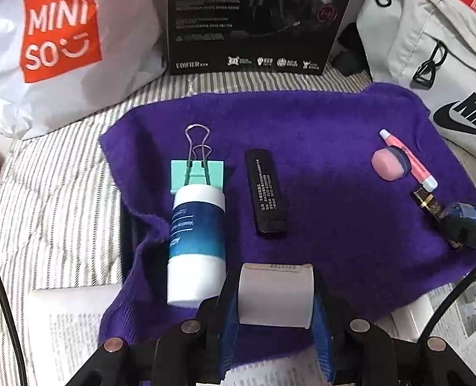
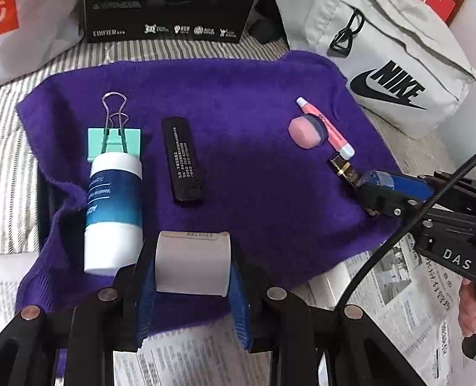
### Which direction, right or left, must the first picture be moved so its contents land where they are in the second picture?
Left

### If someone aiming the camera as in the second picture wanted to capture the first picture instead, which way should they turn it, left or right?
Left

